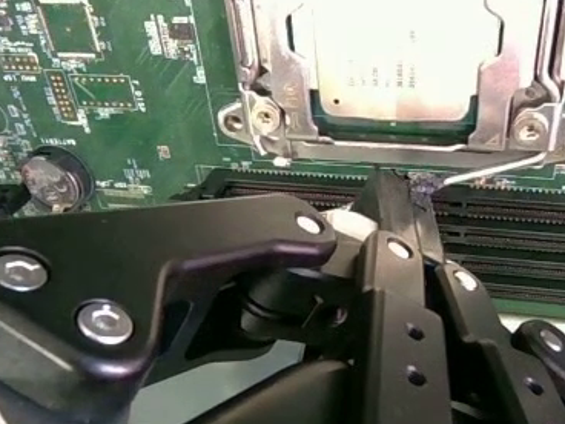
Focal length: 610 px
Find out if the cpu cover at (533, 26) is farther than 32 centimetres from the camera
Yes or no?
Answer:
No.
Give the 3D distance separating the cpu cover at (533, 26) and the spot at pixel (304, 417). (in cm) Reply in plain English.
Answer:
It's about 10.4 centimetres.
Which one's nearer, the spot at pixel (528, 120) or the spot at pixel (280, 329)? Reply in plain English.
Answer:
Closer: the spot at pixel (280, 329)
